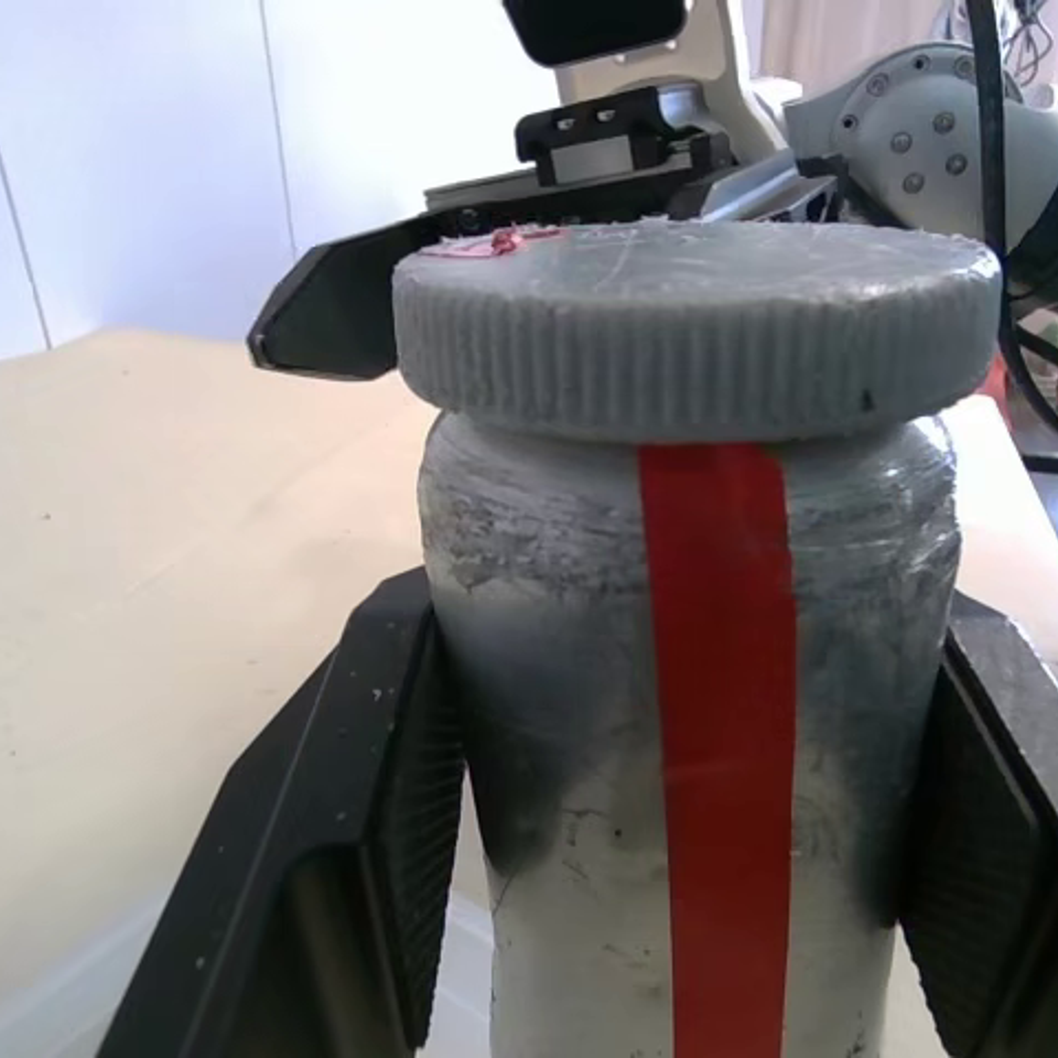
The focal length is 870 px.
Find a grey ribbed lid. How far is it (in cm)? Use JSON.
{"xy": [695, 322], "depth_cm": 5.6}
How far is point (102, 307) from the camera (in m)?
0.759
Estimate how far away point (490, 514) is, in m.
0.065
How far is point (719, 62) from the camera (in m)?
0.182
